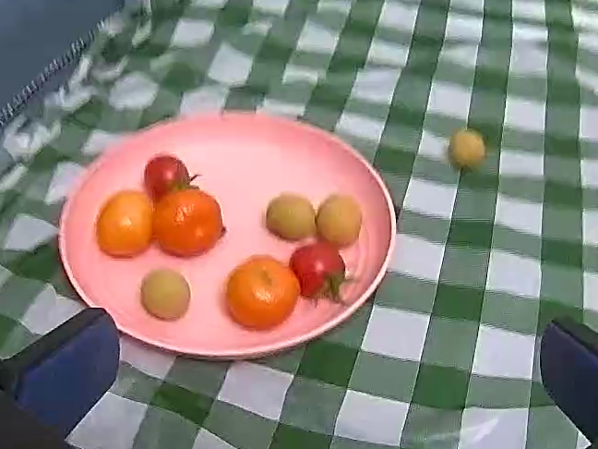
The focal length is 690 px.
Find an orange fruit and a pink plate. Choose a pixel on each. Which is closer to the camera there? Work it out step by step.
Orange fruit: pixel (258, 287), depth ≈ 36.3 cm
Pink plate: pixel (244, 158), depth ≈ 47.4 cm
Compare the depths: 36.3 < 47.4
Closer: orange fruit
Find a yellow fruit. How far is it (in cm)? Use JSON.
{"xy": [340, 221], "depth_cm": 41.6}
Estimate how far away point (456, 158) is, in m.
0.495
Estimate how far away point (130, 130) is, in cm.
50.4
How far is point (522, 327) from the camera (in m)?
0.381
